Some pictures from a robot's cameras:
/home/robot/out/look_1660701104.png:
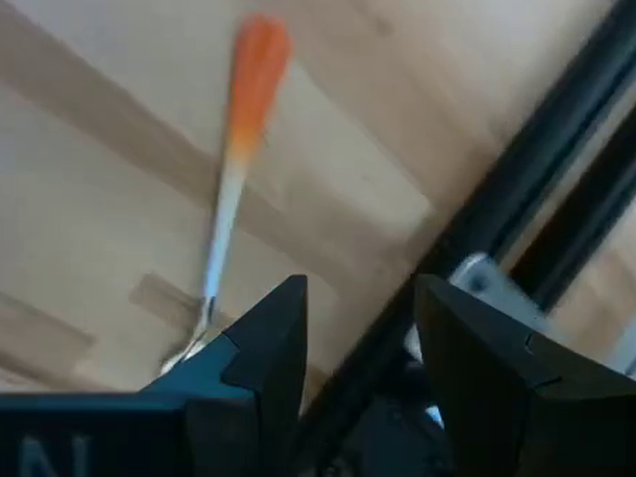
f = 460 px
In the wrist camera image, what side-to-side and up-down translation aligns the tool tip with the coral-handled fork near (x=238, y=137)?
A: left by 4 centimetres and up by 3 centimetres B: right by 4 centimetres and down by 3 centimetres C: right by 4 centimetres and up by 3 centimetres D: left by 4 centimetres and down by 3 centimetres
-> A: left by 4 centimetres and up by 3 centimetres
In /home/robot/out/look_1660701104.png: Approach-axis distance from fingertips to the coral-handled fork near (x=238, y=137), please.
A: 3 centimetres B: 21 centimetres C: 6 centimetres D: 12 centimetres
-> C: 6 centimetres
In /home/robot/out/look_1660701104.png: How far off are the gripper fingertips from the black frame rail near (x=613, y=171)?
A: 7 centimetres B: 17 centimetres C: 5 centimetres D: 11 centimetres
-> B: 17 centimetres
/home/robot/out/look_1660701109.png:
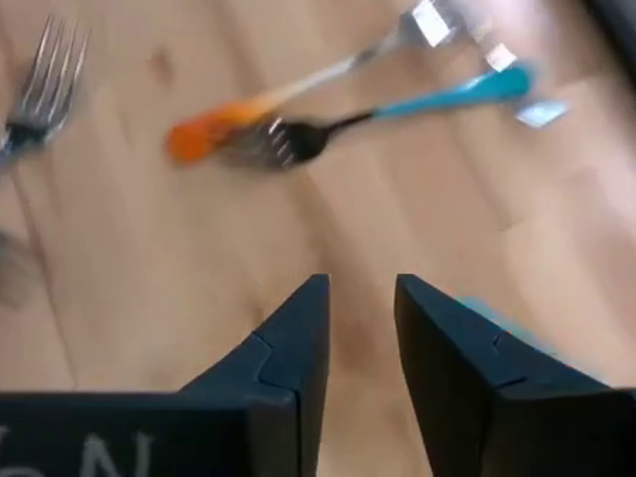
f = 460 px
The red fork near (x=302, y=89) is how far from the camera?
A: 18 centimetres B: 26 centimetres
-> B: 26 centimetres
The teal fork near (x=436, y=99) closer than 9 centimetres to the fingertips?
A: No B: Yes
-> A: No
